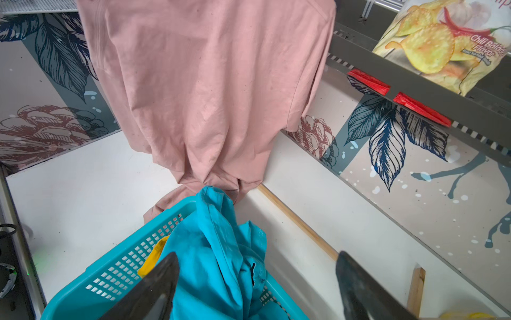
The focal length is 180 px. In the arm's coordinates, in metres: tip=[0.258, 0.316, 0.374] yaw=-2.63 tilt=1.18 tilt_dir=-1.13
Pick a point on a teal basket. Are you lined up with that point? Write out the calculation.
Teal basket: at (91, 295)
Where the gripper would land if it went straight down: (230, 297)
Error right in the image ≈ -0.217 m
Error up in the image ≈ 0.007 m
Image right, in the arm's axes = (cos(yaw), sin(yaw)) = (cos(-2.63), sin(-2.63)) = (-0.872, -0.490)
Image up, in the arm's axes = (-sin(yaw), cos(yaw)) = (0.490, -0.872)
Move = error right × image right + error up × image up = -0.217 × (-0.872, -0.490) + 0.007 × (0.490, -0.872) = (0.193, 0.100) m
New position = tip + move = (0.258, 0.316) + (0.193, 0.100) = (0.451, 0.416) m
Length of the move = √(0.193² + 0.100²) = 0.217 m
Lined up (within 0.02 m)? 0.217 ≥ 0.02, so no
